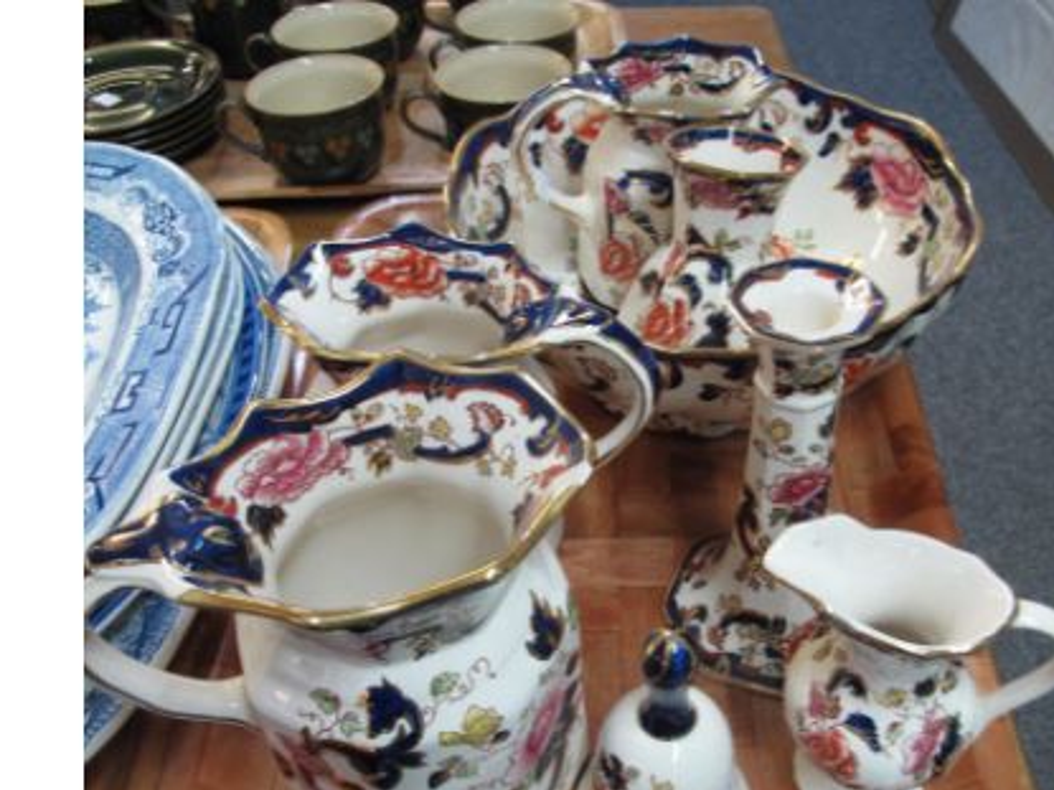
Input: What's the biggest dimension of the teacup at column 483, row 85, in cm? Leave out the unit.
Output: 10.8
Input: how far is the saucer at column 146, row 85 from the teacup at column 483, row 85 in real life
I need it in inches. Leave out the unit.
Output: 9.5
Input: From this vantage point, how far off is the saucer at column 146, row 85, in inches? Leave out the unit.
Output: 42.6
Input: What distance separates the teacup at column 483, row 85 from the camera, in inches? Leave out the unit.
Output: 40.5
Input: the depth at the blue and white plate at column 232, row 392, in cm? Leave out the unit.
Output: 80.0
